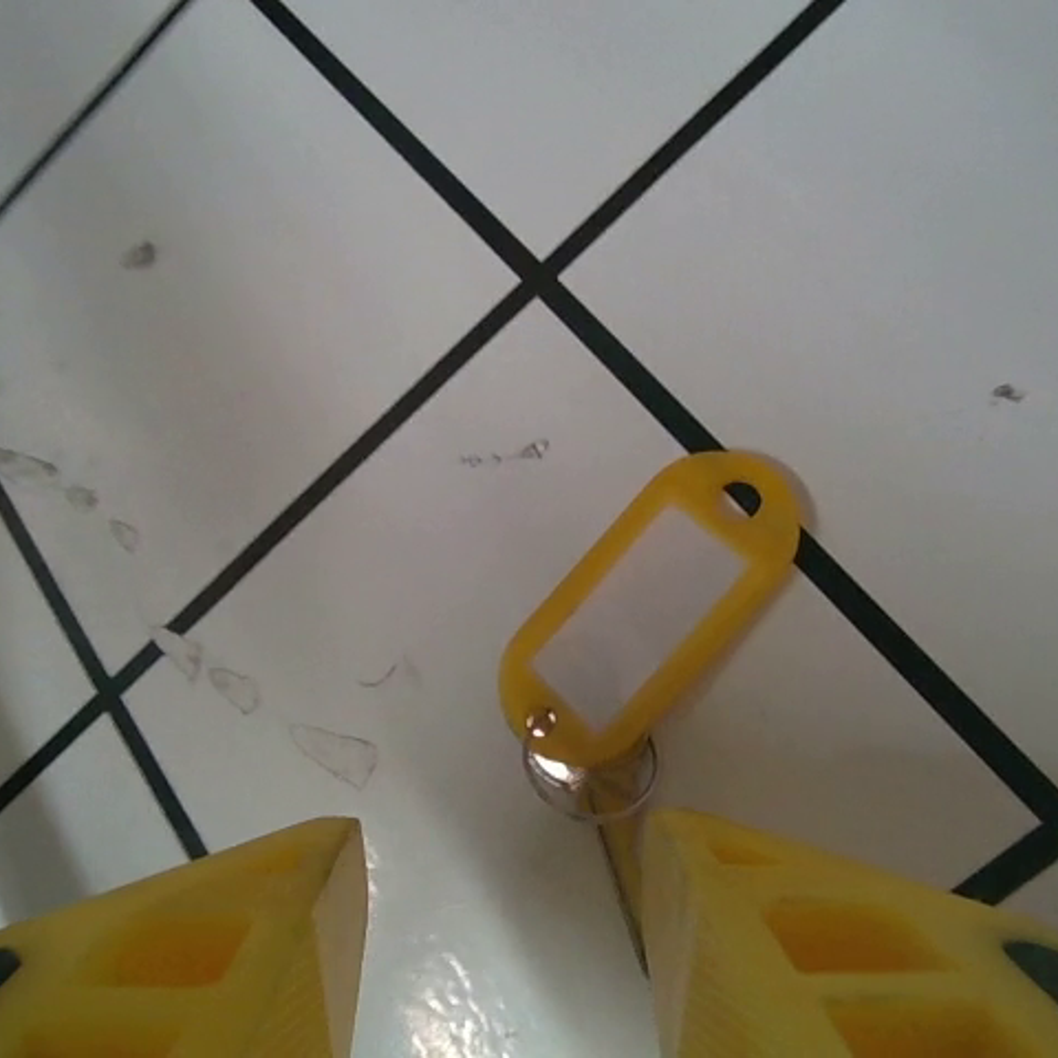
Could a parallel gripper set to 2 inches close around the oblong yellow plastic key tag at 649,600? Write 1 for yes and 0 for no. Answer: 1
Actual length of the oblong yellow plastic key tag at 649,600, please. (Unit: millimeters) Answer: About 47 millimeters.
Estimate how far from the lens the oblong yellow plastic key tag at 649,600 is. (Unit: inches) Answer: The oblong yellow plastic key tag at 649,600 sits about 4.7 inches away.
